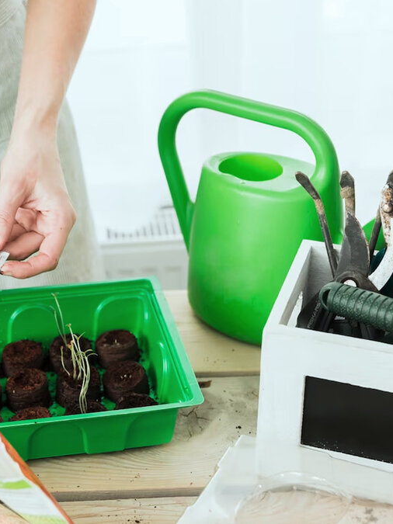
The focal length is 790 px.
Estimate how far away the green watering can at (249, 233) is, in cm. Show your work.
Opposite edges: (248, 98), (248, 343)
Actual span ≈ 31.0 cm
Span in the image = 343 − 98 = 245 px
Distance from the camera = focal length × actual span ÷ span in the image = 790 × 31.0 ÷ 245 = 100.0 cm
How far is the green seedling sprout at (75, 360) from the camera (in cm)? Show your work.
Opposite edges: (53, 295), (86, 413)
Actual span ≈ 15.3 cm
Span in the image = √((86 − 53)² + (413 − 295)²) = 123 px
Distance from the camera = focal length × actual span ÷ span in the image = 790 × 15.3 ÷ 123 = 98.3 cm
